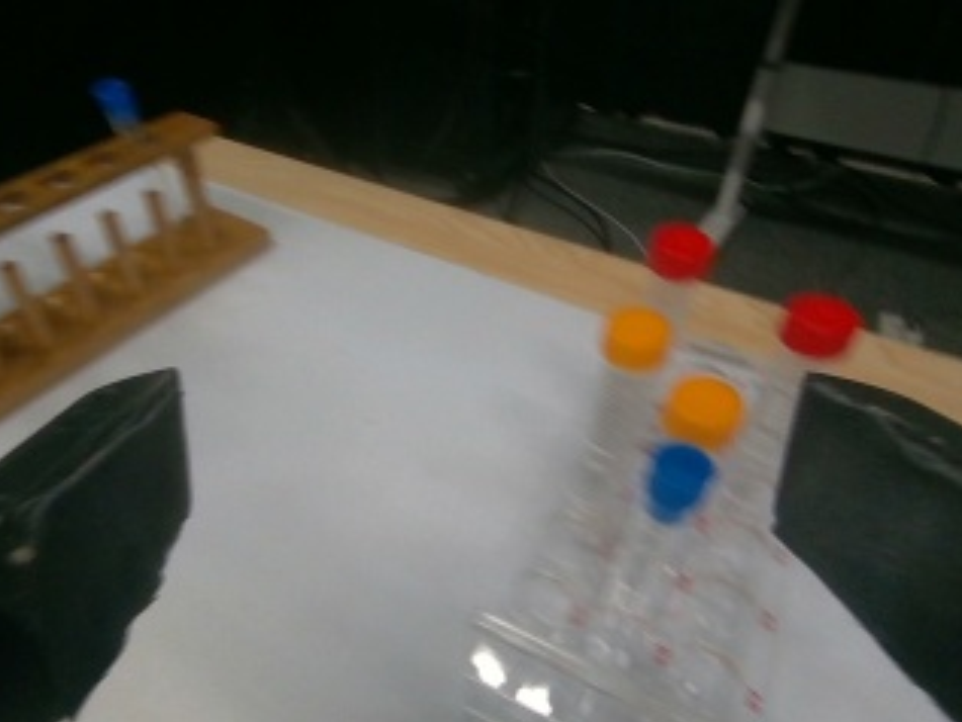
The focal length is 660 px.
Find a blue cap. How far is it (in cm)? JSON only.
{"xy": [681, 477], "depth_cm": 16.9}
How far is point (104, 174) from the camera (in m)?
0.382
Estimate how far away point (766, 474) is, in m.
0.224
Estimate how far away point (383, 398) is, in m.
0.357
